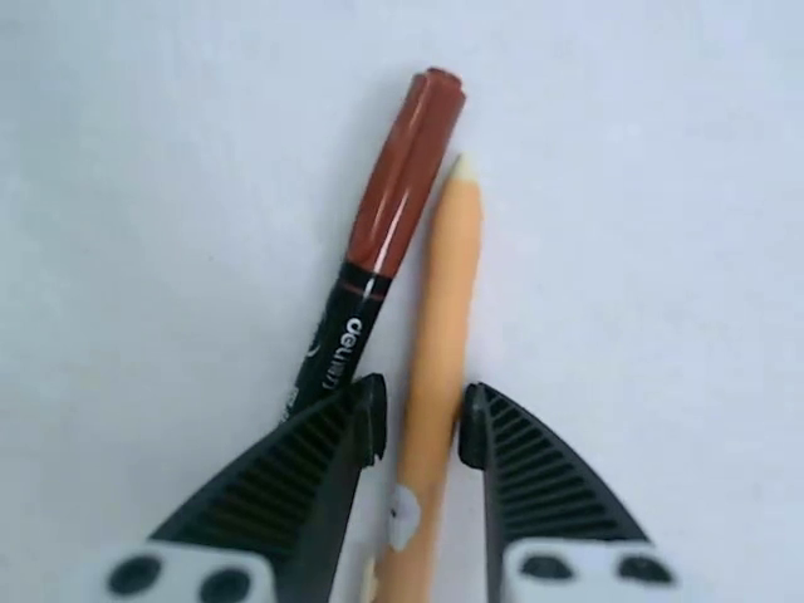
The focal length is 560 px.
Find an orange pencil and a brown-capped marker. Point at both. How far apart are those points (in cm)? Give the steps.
Orange pencil: pixel (444, 290), depth ≈ 14.0 cm
Brown-capped marker: pixel (382, 240), depth ≈ 13.4 cm
Gap across the image ≈ 1.9 cm
Depth gap = 14.0 − 13.4 = 0.6 cm
Total distance = √(gap across the image² + depth gap²) = √(1.9² + 0.6²) = 2.0 cm
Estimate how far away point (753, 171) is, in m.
0.142
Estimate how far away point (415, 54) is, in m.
0.139
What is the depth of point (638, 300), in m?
0.144
